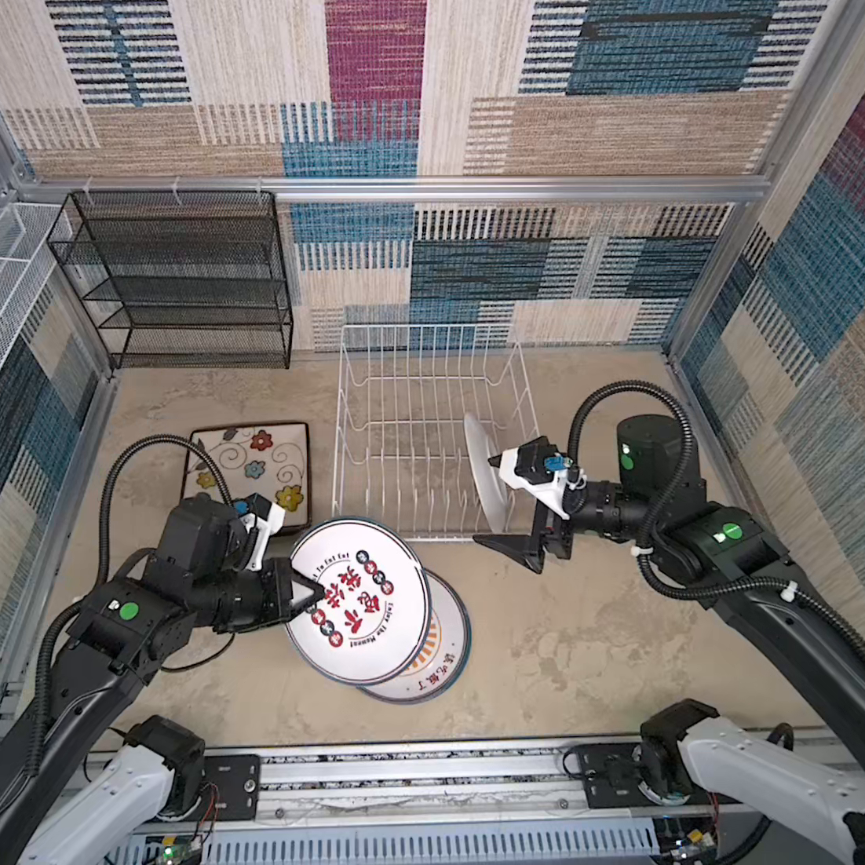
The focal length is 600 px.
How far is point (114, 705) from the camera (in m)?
0.482
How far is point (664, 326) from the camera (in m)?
1.235
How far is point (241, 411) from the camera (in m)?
1.140
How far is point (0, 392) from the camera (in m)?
0.925
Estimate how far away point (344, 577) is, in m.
0.739
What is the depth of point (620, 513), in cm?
60.3
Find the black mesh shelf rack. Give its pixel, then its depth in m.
(169, 279), 1.117 m
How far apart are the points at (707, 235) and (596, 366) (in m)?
0.307
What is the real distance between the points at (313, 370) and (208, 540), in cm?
67.5
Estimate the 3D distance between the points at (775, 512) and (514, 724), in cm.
57.2
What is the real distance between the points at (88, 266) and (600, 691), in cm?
109.4
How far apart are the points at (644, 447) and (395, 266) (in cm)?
67.0
